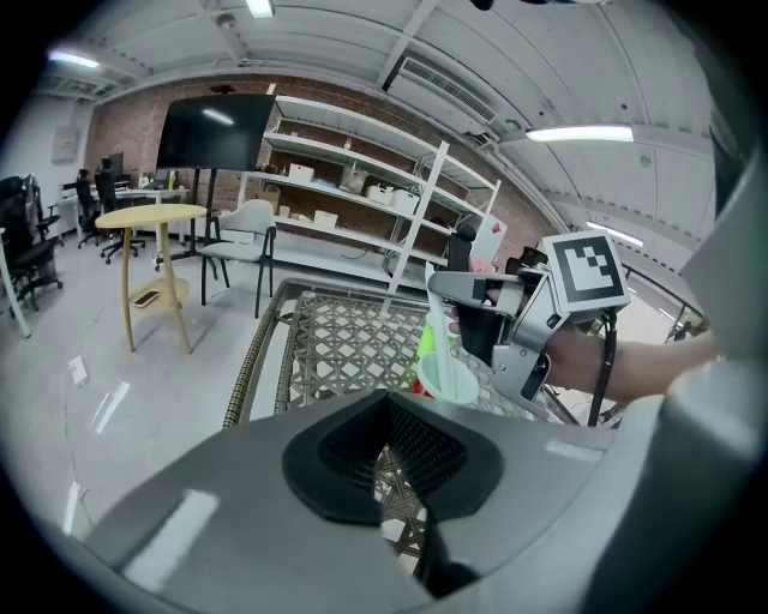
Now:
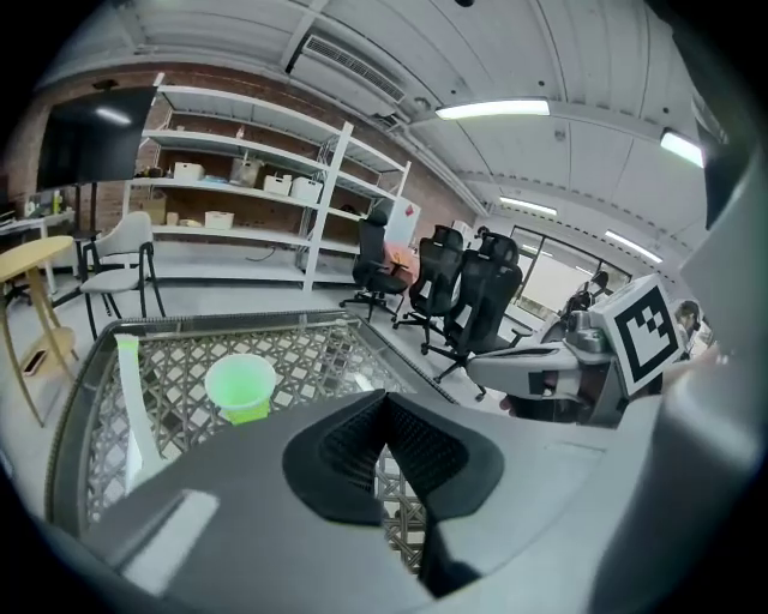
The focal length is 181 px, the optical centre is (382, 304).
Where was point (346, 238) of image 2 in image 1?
[433, 248]
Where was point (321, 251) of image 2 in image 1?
[409, 258]
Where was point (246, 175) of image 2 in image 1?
[353, 183]
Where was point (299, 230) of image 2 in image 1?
[390, 237]
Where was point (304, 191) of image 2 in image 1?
[403, 202]
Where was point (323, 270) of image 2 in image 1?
[407, 276]
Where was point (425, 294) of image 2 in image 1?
hidden
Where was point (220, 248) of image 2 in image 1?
[319, 243]
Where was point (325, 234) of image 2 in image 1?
[416, 243]
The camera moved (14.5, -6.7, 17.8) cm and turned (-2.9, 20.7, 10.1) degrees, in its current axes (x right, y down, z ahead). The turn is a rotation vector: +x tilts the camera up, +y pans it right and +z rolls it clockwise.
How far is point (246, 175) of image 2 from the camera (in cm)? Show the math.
Match in image 1: (353, 183)
Lens distortion: too large to triangulate
Depth ≈ 120.2 cm
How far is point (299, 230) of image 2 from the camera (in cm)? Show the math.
Match in image 1: (390, 237)
Lens distortion: small
With the camera's turn undone = (390, 237) rotated by (2.9, -20.7, -10.1) degrees = (308, 227)
Shift in x = 308 − 299 = 9 px, too small to triangulate
Depth ≈ 226.9 cm
